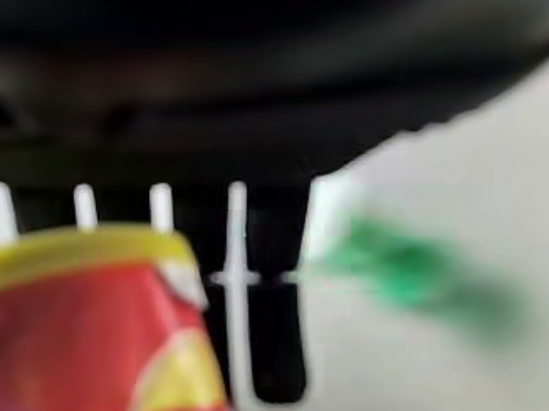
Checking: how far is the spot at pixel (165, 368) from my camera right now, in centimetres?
Maybe 8.8 centimetres.
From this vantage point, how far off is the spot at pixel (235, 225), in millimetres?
I'd estimate 133 millimetres.
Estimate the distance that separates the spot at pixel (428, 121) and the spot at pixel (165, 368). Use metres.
Straight line: 0.058 metres.
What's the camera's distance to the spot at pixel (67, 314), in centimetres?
The depth is 8.2 centimetres.
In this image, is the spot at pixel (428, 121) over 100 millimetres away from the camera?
No.
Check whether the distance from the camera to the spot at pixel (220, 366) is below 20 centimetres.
Yes.
